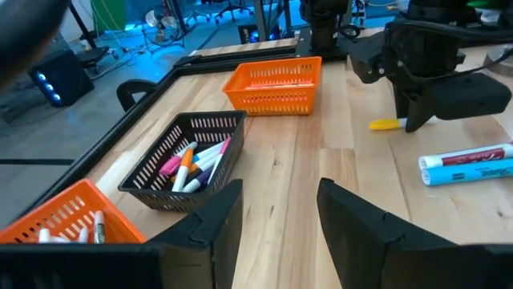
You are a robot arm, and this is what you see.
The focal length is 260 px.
Would moving the gripper rightward in the image take it from the blue marker at [495, 168] toward the pink marker at [171, 164]?
No

To blur out the blue marker at [495, 168] for privacy, which half of the image should I blur, right or left?
Right

Would a small rightward shift of the gripper, as seen by the wrist camera, take it away from or toward the pink marker at [171, 164]?
Away from

